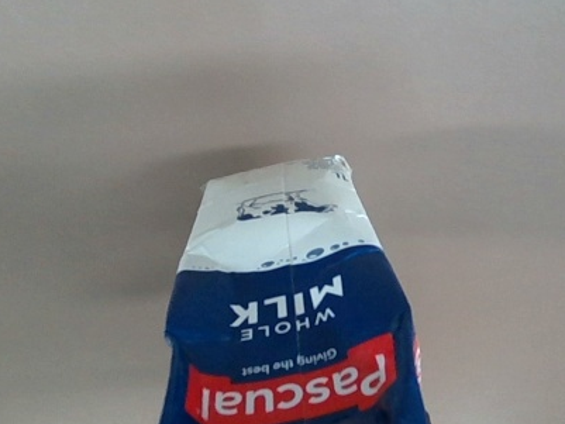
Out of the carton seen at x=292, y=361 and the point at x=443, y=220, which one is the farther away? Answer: The point at x=443, y=220, by depth.
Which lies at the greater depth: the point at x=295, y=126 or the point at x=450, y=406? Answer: The point at x=450, y=406 is the more distant one.
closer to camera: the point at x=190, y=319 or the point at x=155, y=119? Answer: The point at x=190, y=319 is closest.
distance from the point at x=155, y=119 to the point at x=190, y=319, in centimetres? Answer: It comes to 29.8 cm.
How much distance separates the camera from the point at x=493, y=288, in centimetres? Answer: Roughly 44.5 cm from the viewpoint.
